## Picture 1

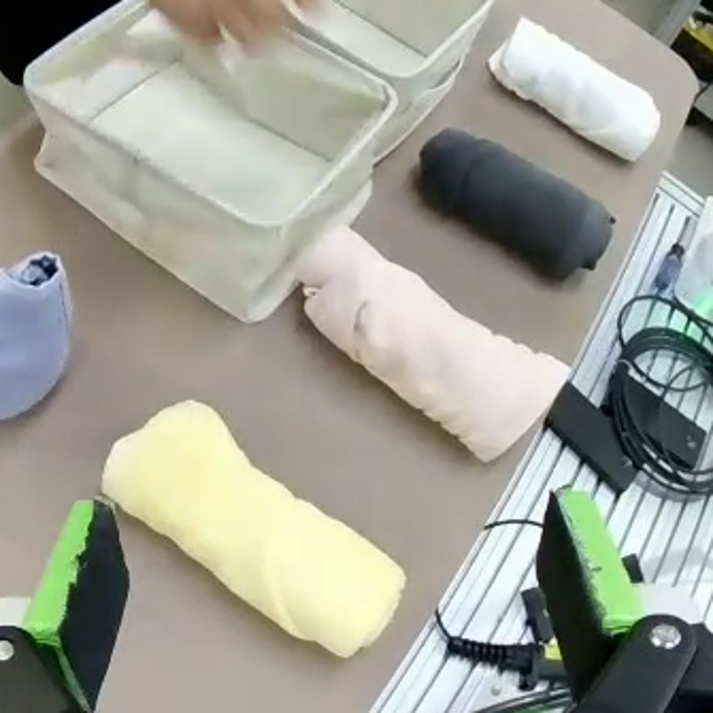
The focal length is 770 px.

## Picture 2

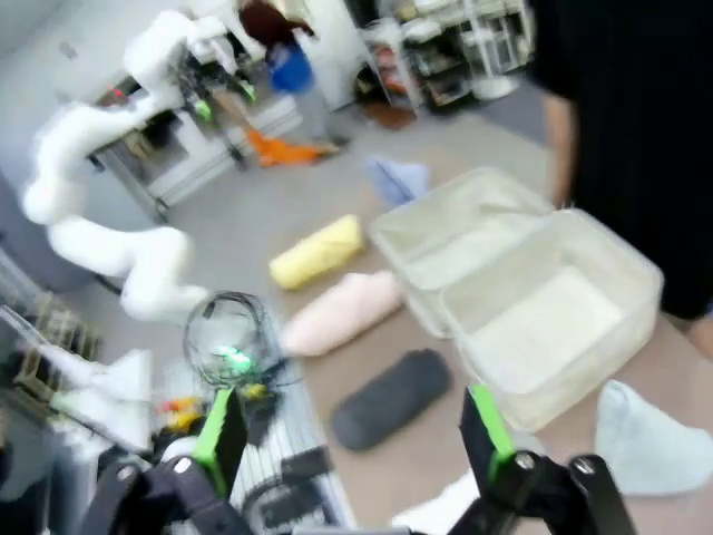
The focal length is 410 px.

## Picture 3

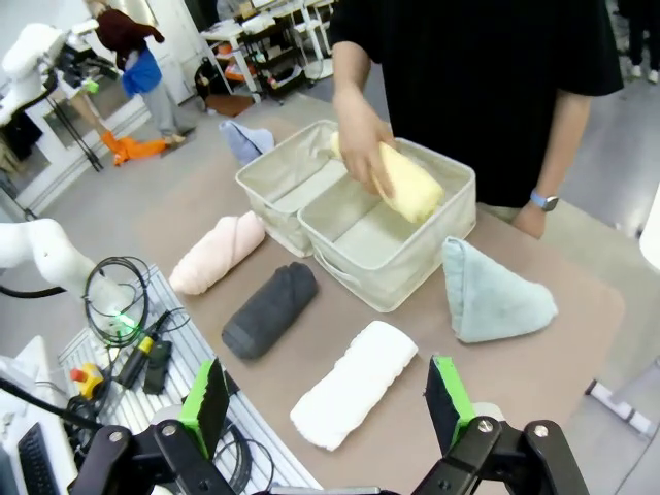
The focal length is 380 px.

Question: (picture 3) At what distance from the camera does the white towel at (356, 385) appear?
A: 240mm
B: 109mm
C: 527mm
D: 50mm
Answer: C

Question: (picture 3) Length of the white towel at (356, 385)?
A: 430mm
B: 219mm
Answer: B

